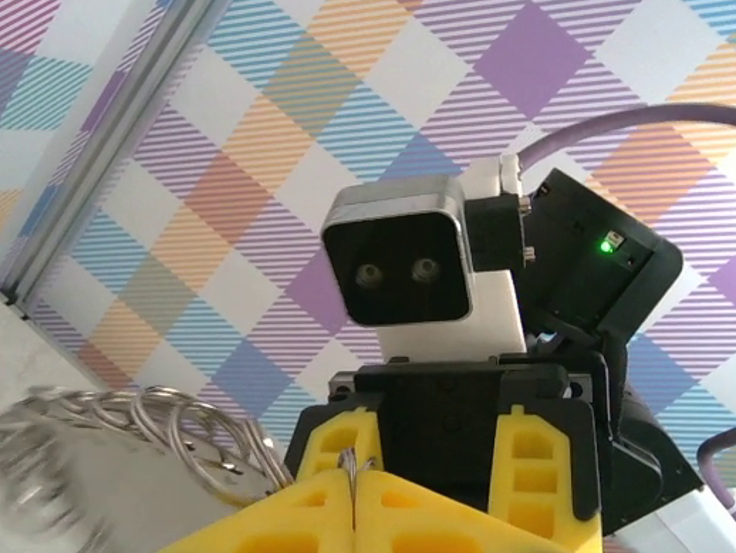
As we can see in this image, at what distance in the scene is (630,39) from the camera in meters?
0.587

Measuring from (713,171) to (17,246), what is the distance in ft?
2.796

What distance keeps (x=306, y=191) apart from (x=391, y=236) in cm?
54.1

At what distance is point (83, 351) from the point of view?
810mm

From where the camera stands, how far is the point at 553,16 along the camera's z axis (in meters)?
0.596

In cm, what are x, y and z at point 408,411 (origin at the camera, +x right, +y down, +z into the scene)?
(1.4, 4.6, 19.1)

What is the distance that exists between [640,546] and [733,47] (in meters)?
0.512

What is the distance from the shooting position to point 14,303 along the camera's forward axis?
2.542ft

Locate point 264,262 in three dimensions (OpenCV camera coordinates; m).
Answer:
(-0.134, -0.018, 0.725)

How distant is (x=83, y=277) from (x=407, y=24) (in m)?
0.553

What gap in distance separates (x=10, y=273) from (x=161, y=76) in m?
0.356

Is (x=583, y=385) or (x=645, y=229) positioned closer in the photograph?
(x=583, y=385)

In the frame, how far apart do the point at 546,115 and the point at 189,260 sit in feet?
1.569

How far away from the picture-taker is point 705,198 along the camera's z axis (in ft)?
2.001

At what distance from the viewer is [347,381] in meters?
0.207

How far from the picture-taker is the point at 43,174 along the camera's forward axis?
0.664 meters

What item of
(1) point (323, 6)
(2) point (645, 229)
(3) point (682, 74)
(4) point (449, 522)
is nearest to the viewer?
(4) point (449, 522)

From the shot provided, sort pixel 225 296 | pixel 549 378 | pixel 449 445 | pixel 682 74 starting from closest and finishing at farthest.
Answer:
pixel 549 378 < pixel 449 445 < pixel 682 74 < pixel 225 296

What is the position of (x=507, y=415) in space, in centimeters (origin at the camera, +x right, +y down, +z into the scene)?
(4.0, 4.0, 16.0)

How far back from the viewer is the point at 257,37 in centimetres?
65.8

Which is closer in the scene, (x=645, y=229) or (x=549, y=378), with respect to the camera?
(x=549, y=378)

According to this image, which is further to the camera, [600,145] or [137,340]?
[137,340]

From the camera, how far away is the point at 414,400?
0.623ft
